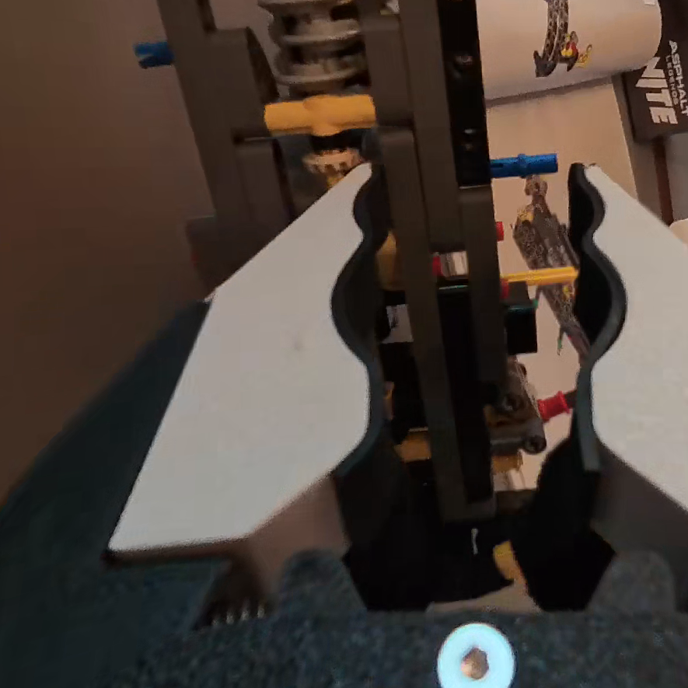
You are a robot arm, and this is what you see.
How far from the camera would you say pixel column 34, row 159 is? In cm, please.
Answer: about 18.3 cm
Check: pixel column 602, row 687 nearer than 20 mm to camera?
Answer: no
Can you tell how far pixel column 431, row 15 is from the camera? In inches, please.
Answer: about 4.4 in
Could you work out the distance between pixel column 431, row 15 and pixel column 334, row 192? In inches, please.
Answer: about 1.6 in
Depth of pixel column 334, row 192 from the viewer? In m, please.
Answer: about 0.119 m
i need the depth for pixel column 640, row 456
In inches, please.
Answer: about 2.7 in
